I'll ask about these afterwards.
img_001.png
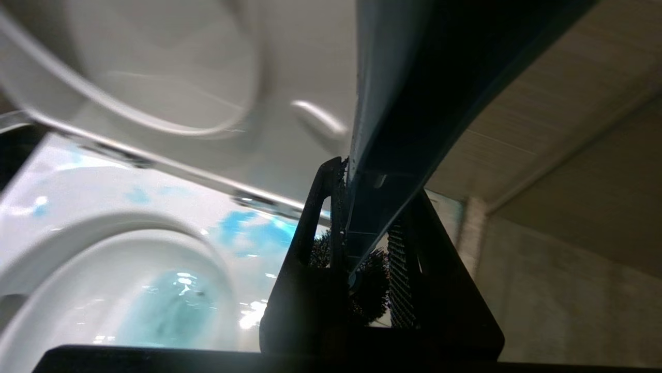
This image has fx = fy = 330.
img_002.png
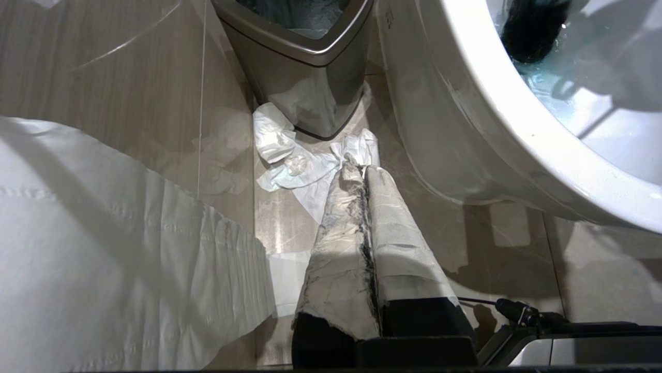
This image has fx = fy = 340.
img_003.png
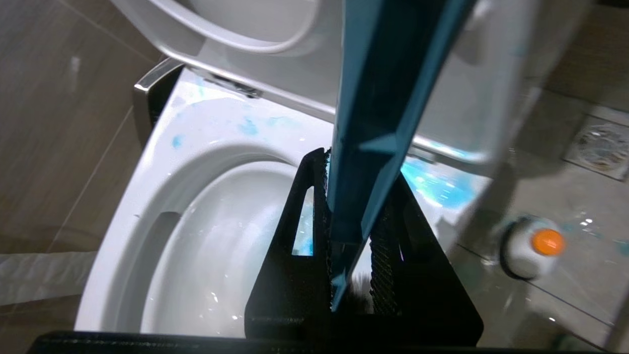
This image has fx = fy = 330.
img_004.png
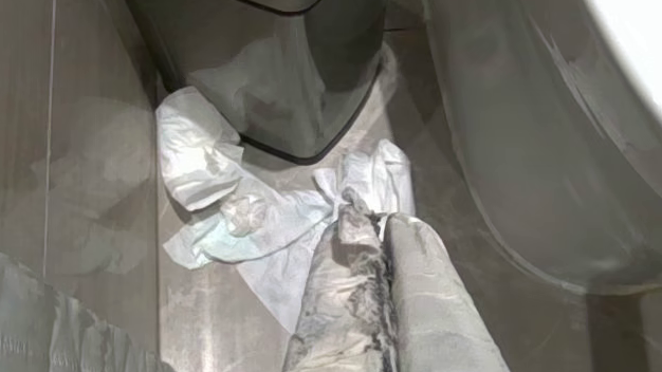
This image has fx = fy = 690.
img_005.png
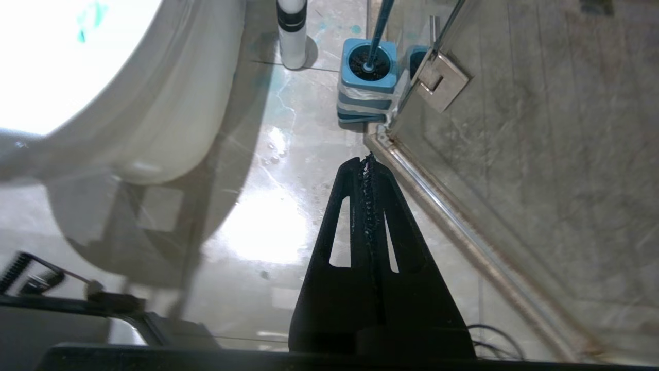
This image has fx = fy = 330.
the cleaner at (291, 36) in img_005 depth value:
66.8 cm
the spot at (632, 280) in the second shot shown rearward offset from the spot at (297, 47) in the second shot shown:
18.3 cm
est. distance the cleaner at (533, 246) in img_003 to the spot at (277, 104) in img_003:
52.9 cm
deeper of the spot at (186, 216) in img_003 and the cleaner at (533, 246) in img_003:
The cleaner at (533, 246) in img_003
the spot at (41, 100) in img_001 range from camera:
37.8 cm
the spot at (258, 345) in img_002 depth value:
63.7 cm
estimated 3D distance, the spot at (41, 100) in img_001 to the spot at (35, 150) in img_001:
8.9 cm
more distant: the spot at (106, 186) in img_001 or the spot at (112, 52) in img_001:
The spot at (106, 186) in img_001
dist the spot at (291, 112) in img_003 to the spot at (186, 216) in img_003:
21.8 cm
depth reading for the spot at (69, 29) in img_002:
25.0 cm
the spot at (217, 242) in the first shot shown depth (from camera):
40.0 cm
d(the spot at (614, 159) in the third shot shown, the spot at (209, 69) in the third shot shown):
69.0 cm
